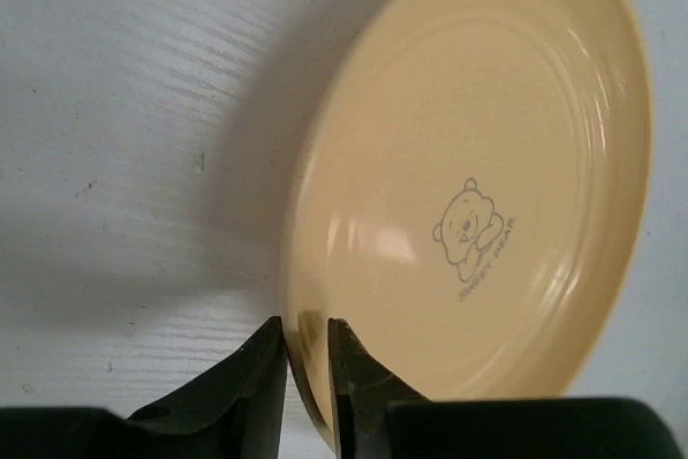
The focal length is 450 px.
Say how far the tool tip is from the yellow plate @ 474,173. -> I estimate 91 mm.
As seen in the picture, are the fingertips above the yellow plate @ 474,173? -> No.
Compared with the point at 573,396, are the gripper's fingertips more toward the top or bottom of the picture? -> The gripper's fingertips are nearer the top of the picture than the point at 573,396.
